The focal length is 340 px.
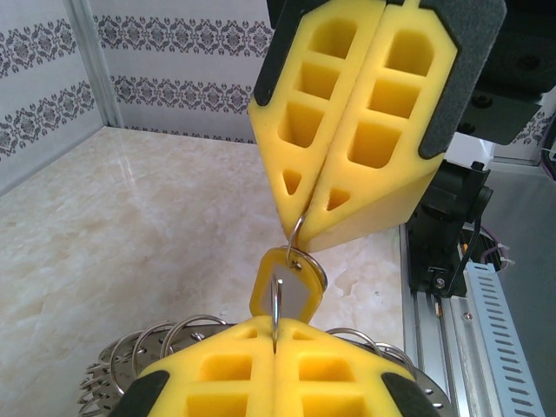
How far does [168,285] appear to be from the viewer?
45.9 centimetres

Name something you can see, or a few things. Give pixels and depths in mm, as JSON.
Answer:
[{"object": "desk", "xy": [130, 225], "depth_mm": 557}, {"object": "yellow key", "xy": [300, 295], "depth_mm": 104}]

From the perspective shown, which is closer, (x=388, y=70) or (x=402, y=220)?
(x=388, y=70)

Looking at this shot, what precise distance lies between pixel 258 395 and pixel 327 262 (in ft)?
1.45

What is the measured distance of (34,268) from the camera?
483 mm

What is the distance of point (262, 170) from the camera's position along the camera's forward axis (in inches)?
27.04

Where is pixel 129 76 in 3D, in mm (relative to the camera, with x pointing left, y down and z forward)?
(353, -334, 836)

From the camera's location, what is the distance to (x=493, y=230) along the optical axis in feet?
1.77

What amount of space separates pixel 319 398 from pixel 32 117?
85.7 centimetres

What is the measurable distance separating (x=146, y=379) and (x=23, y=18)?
0.86 m

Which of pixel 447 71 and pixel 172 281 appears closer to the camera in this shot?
pixel 447 71

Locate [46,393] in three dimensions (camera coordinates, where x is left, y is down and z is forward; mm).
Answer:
(233, 187, 349)

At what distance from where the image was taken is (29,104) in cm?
69.8

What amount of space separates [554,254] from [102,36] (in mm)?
987

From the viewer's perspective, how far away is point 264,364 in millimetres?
68

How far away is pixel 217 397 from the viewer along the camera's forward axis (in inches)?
2.36

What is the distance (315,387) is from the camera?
0.06 m
